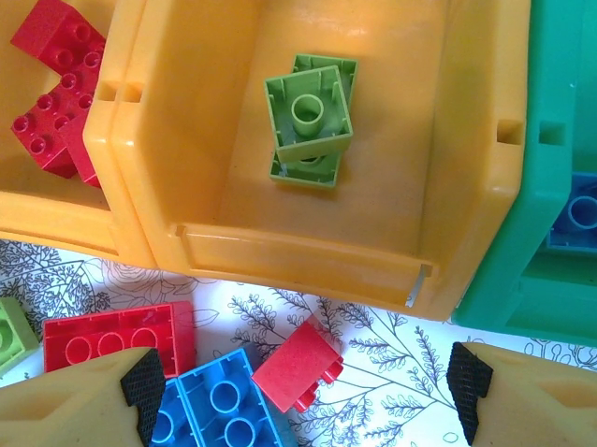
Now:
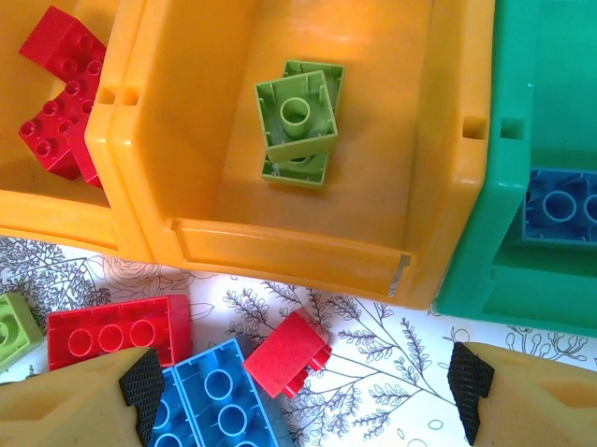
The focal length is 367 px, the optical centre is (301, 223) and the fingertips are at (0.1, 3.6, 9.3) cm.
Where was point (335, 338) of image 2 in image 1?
[346, 346]
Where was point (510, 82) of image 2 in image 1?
[549, 83]
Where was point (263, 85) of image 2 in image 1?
[273, 81]
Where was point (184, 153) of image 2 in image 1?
[189, 153]
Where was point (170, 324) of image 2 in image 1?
[174, 332]
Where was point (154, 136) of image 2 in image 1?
[158, 135]
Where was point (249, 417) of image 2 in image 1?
[257, 430]
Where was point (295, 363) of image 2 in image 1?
[306, 375]
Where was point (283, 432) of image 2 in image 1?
[291, 444]
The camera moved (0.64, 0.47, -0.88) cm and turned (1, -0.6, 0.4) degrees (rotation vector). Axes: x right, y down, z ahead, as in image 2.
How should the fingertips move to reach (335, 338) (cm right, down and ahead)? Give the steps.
Match in image 1: (346, 346)
Lens distortion: small
Corrected for the turn = (346, 346) rotated by (-1, 0.6, -0.4) degrees = (351, 353)
Shift in x = 351 - 335 = 16 px
Pixels from centre = 351 - 301 = 50 px
Depth = (focal length * move right - pixels from centre * move ahead) / shift = (367 * 0.64 - 50 * (-0.88)) / 16 = (234.88 - (-44)) / 16 = 278.88 / 16 = 17.4 cm
Right of the camera = (x - centre x) * depth / focal length = (335 - 301) * 17.4 / 367 = 1.6 cm
Down from the camera = (y - centre y) * depth / focal length = (338 - 223) * 17.4 / 367 = 5.5 cm
From the fingertips = (right, down, depth) - fingertips = (1.6, 5.5, 17.4) - (0.1, 3.6, 9.3) = (1.5, 1.9, 8.1) cm
Between the fingers? no
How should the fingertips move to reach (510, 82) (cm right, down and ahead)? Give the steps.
Match in image 1: (549, 83)
Lens distortion: small
Corrected for the turn = (549, 83) rotated by (-1, 0.6, -0.4) degrees = (552, 88)
Shift in x = 552 - 510 = 42 px
Pixels from centre = 552 - 301 = 251 px
Depth = (focal length * move right - pixels from centre * move ahead) / shift = (367 * 0.64 - 251 * (-0.88)) / 42 = (234.88 - (-220.88)) / 42 = 455.76 / 42 = 10.9 cm
Right of the camera = (x - centre x) * depth / focal length = (510 - 301) * 10.9 / 367 = 6.2 cm
Down from the camera = (y - centre y) * depth / focal length = (82 - 223) * 10.9 / 367 = -4.2 cm
From the fingertips = (right, down, depth) - fingertips = (6.2, -4.2, 10.9) - (0.1, 3.6, 9.3) = (6.1, -7.8, 1.6) cm
Between the fingers? no
